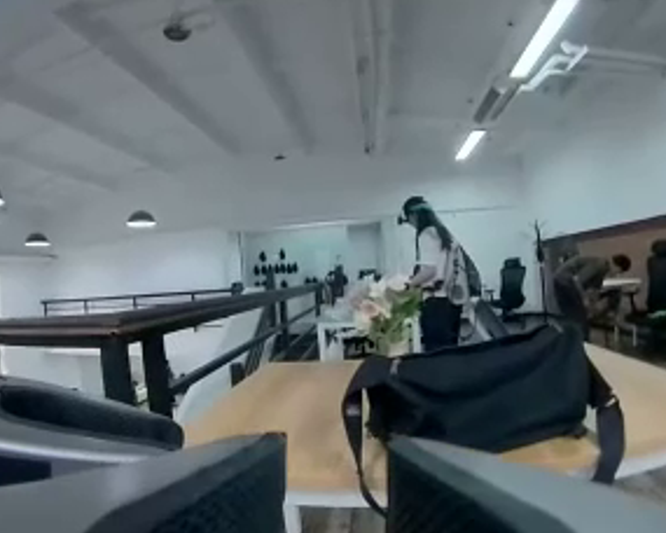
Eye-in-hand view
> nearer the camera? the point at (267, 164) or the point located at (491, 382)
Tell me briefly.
Looks like the point located at (491, 382).
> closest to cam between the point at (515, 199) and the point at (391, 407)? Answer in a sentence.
That would be the point at (391, 407).
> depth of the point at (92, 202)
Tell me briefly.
Around 18.3 feet.
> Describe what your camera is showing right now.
It shows a bright, white-walled indoor space with a black strapped bag on a wooden table in front of my gripper, and people and chairs further back.
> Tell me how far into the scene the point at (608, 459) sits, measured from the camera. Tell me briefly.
Somewhere near 1.4 feet.
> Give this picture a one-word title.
Workspace
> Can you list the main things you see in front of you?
I see a black bag on a wooden table, flowers, a dark railing, office chairs, ceiling lights and a couple of people.
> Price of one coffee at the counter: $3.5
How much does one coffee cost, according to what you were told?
It costs $3.5.
